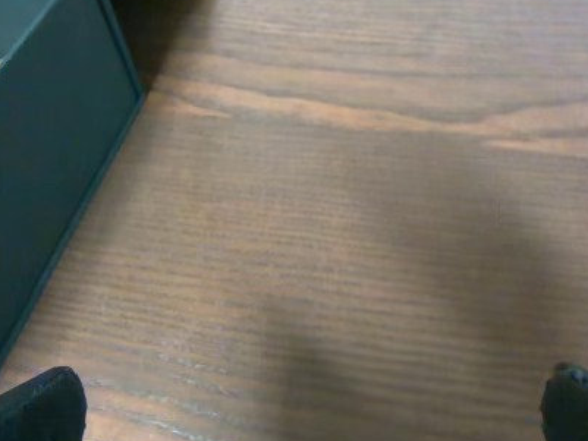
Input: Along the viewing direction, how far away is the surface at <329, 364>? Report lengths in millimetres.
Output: 191
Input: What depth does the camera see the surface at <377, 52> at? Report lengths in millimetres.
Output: 292
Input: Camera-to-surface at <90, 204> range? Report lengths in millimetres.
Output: 236
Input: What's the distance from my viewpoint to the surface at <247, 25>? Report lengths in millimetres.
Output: 309
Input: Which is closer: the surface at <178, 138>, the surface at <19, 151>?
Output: surface at <19, 151>
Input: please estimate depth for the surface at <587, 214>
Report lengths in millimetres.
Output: 224
